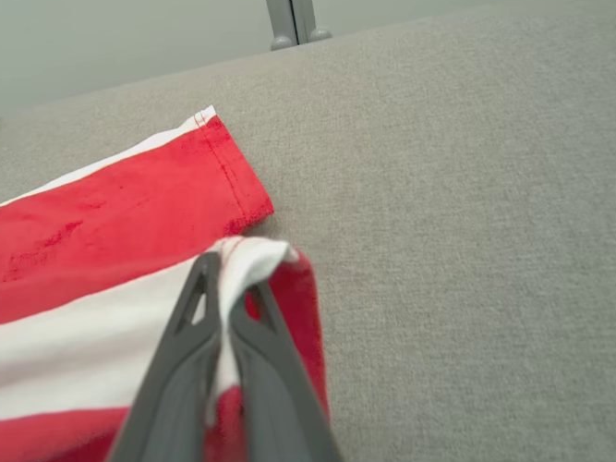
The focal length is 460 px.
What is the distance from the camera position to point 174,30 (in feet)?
2.591

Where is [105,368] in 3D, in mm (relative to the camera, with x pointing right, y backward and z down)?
(-63, -136, 44)

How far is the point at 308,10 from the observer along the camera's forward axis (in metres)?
0.778

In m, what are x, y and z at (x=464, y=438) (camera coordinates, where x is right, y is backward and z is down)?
(0.061, -0.199, 0.083)

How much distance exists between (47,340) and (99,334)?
0.065 ft

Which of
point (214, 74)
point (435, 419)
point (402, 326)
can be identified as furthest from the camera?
point (214, 74)

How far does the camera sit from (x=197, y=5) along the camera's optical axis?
762 millimetres

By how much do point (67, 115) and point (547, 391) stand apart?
470 mm

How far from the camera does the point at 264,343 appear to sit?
0.077 metres

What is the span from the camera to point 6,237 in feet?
0.933

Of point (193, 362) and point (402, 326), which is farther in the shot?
point (402, 326)

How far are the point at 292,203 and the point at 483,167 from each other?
111mm

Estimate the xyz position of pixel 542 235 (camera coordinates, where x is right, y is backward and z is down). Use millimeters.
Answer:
(114, -254, 2)

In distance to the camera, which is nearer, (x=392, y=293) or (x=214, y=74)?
(x=392, y=293)

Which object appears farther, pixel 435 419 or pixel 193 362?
pixel 435 419

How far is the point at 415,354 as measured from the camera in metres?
0.221

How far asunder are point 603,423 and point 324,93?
0.274 m

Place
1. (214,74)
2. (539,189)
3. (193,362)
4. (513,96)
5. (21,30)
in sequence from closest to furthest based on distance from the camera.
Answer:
(193,362) → (539,189) → (513,96) → (214,74) → (21,30)

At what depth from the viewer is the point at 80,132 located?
16.20 inches

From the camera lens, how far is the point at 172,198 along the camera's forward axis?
0.955 ft

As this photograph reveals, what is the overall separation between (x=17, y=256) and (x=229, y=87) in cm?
24.6

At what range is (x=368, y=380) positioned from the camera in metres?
0.216

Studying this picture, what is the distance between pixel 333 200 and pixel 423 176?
54 mm
